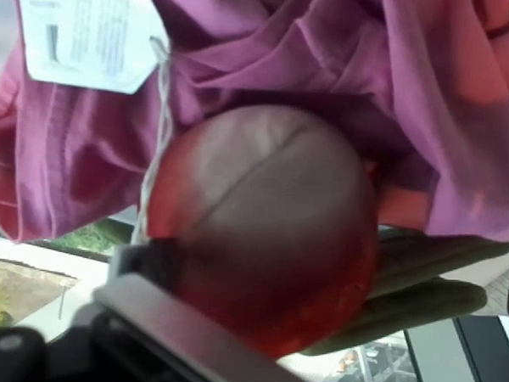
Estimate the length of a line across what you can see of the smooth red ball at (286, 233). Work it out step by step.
True size ≈ 7.1 cm
Opposite edges: (168, 154), (369, 288)
Size in the image = √((369 - 168)² + (288 - 154)²) = 242 px
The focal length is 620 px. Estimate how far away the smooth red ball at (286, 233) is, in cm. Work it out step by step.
Distance = focal length · true size / size in the image = 620 · 7.1 / 242 = 18.2 cm
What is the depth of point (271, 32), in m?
0.17
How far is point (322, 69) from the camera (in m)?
0.18
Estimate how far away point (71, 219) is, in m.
0.20
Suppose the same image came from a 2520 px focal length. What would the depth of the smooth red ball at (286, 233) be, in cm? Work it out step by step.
Distance = focal length · true size / size in the image = 2520 · 7.1 / 242 = 73.9 cm
